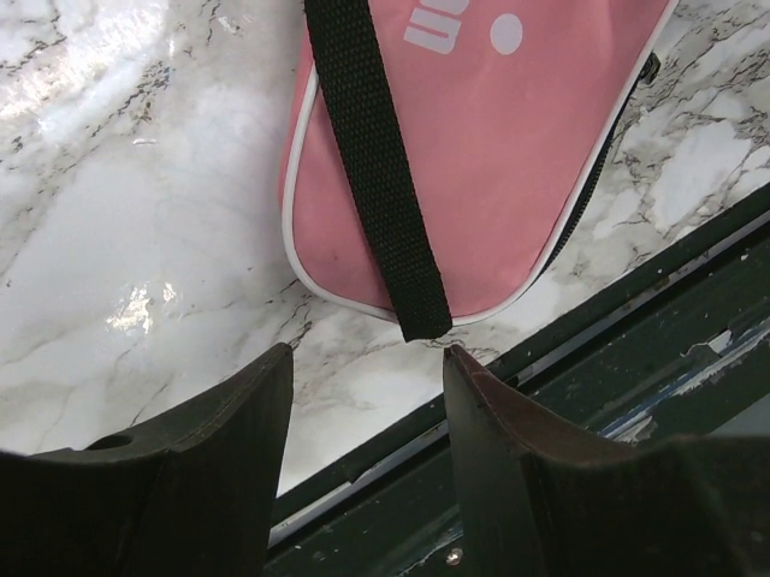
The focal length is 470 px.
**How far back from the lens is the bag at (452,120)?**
0.138 meters

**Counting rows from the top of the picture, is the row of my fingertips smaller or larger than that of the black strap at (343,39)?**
Larger

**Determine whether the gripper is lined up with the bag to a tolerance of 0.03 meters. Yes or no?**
No

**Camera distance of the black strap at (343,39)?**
0.126 meters

